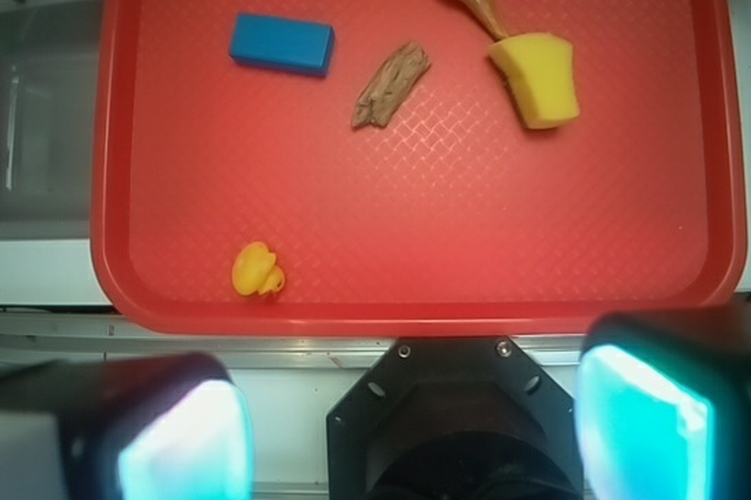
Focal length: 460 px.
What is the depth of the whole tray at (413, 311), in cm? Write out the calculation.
Real size ≈ 40.6 cm
Edge pixels: (96, 110), (735, 110)
Size in the image = 735 - 96 = 639 px
Distance from the camera = focal length * real size / size in the image = 460 * 40.6 / 639 = 29.2 cm
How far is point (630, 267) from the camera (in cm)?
28.7
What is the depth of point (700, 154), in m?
0.29
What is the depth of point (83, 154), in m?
0.29
